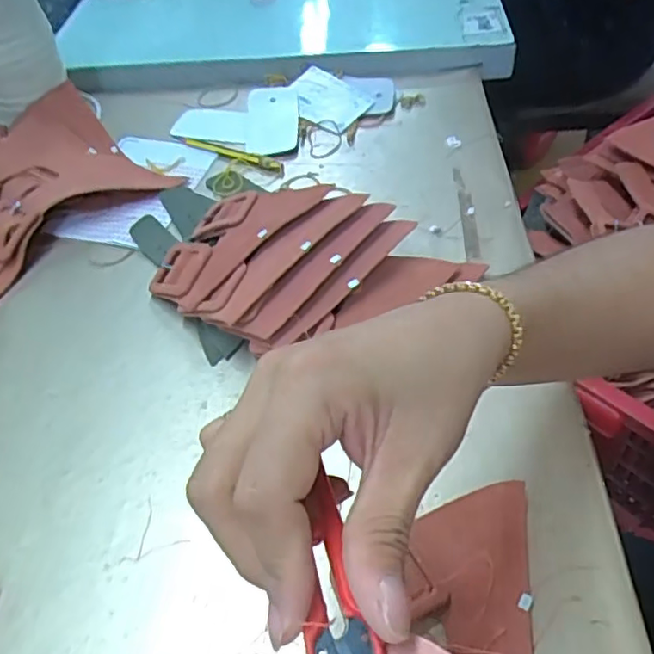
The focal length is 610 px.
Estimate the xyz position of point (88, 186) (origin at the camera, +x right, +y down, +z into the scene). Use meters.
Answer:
(-0.217, -0.128, 0.552)

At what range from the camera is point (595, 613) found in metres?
0.305

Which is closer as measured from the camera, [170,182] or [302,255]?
[302,255]

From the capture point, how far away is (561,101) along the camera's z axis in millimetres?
945

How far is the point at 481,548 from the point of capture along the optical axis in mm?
325

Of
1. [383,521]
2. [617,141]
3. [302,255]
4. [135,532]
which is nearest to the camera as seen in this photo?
[383,521]

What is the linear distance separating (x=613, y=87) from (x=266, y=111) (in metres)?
0.613

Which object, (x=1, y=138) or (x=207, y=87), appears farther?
(x=207, y=87)

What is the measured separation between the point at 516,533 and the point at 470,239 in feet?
0.792

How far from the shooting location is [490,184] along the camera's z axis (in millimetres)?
528

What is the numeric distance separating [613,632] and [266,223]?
0.332 metres

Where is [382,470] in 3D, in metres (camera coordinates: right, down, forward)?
(0.017, 0.044, 0.189)

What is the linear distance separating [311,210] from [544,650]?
313 mm

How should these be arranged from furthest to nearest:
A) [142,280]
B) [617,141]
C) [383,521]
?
[617,141] → [142,280] → [383,521]

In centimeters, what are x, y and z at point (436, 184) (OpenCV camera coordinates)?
(9.5, -12.3, 52.5)

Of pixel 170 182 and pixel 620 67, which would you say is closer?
pixel 170 182

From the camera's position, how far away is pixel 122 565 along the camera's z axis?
344 mm

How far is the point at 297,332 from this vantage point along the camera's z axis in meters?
0.406

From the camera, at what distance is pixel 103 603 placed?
0.331m

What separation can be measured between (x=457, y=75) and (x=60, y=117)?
0.409 m

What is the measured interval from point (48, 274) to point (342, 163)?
0.274 meters

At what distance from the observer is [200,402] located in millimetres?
407

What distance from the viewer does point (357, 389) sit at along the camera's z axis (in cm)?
18.4
